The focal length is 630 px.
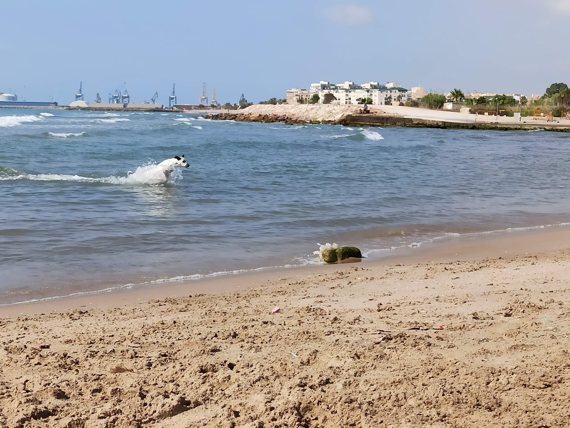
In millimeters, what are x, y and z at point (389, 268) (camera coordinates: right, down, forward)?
(1318, 694, 7957)

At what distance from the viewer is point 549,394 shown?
11.7 feet

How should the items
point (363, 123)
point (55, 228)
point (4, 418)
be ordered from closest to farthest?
point (4, 418) < point (55, 228) < point (363, 123)

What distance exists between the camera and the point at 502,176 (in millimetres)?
20422

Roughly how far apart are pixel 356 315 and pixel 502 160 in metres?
22.6

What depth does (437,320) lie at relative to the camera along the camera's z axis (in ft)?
16.7

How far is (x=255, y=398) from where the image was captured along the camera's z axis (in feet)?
11.9

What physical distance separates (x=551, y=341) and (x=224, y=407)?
7.67 feet

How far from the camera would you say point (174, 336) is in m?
4.84

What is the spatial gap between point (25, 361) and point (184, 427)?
1.52 meters

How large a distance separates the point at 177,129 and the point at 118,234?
5140 cm

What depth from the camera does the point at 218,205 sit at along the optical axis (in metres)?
13.9

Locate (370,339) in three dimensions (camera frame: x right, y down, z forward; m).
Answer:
(0.62, 0.91, 4.58)

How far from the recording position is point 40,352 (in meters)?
4.46

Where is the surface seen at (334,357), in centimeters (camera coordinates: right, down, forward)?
(33, 96, 422)

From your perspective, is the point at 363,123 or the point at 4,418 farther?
the point at 363,123

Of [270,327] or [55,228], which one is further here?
[55,228]

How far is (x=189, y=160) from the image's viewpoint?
26594 mm

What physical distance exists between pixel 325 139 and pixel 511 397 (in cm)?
4137

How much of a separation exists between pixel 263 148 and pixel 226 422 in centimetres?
3117

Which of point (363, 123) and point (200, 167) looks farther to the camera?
point (363, 123)

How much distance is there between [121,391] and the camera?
376 centimetres

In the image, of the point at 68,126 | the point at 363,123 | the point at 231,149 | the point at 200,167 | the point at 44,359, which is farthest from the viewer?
the point at 363,123
